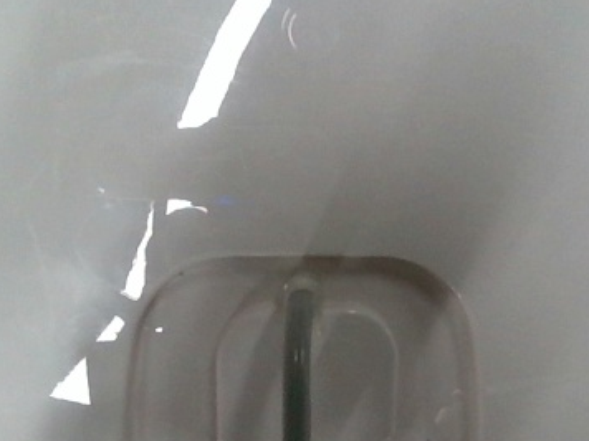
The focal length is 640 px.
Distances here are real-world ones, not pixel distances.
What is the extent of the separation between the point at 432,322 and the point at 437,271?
0.01 m

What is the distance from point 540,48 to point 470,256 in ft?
0.20

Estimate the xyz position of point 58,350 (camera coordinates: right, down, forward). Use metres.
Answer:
(-0.064, 0.036, 0.176)

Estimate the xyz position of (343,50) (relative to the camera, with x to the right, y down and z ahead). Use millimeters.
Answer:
(13, -44, 172)

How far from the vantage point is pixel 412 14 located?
17.1 centimetres

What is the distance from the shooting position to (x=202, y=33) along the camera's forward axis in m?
0.17

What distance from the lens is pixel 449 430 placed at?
0.603ft

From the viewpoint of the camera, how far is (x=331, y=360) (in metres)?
0.18

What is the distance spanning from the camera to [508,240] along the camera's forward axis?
182mm

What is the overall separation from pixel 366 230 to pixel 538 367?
0.07 m

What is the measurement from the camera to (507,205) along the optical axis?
7.11 inches

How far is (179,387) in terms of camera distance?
178 millimetres

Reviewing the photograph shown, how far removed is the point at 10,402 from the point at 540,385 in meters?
0.15

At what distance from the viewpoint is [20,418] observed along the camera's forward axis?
0.17 metres

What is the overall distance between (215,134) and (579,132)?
100 mm

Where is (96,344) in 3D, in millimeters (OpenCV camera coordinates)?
(-54, 34, 177)

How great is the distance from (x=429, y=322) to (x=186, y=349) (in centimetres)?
7.0

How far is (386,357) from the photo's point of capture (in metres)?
0.18
